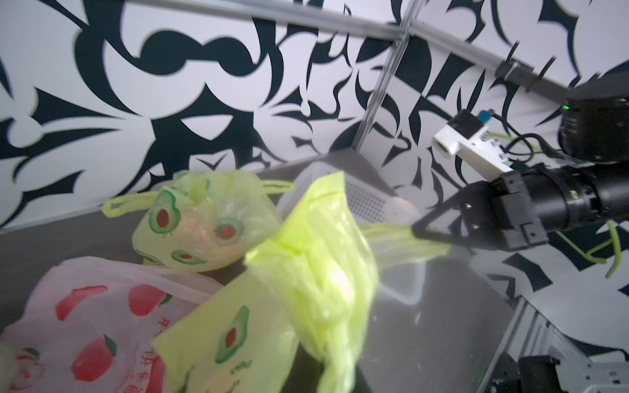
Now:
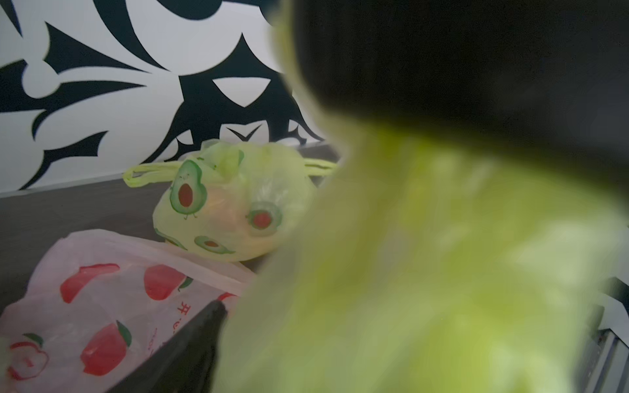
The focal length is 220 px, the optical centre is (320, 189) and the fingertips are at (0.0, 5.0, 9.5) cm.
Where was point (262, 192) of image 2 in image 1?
[226, 210]
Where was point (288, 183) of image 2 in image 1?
[247, 201]
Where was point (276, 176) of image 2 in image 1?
[237, 196]
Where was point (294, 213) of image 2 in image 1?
[253, 224]
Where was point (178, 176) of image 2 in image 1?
[155, 203]
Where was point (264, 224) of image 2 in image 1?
[229, 235]
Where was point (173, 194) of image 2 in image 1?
[152, 218]
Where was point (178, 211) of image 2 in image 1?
[156, 232]
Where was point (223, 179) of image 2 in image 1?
[194, 202]
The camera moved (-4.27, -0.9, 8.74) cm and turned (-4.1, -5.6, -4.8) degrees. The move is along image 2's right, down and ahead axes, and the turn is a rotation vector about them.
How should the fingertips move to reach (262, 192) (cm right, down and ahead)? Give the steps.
Match in image 1: (226, 210)
Lens distortion: small, but non-square pixels can throw off triangulation
Depth: about 27.9 cm
Right of the camera = (x - centre x) * depth / focal length = (262 - 320) * 27.9 / 220 = -7.4 cm
Down from the camera = (y - centre y) * depth / focal length = (192 - 189) * 27.9 / 220 = 0.4 cm
From the fingertips = (right, down, depth) - fingertips = (-7.4, 0.4, 27.9) - (0.0, 5.0, 9.5) = (-7.4, -4.6, 18.4) cm
Between the fingers? no
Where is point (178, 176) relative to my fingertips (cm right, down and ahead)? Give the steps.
Match in image 1: (155, 203)
Lens distortion: small
With the camera's turn undone = (155, 203) rotated by (4.1, 5.6, 4.8) degrees = (186, 175)
Disparity in x = 186 - 178 = 8 px, too small to triangulate
Depth: about 27.4 cm
Right of the camera: about -17.8 cm
Down from the camera: about -1.5 cm
From the fingertips = (right, down, depth) - fingertips = (-17.8, -1.5, 27.4) - (0.0, 5.0, 9.5) = (-17.8, -6.5, 17.9) cm
Between the fingers? no
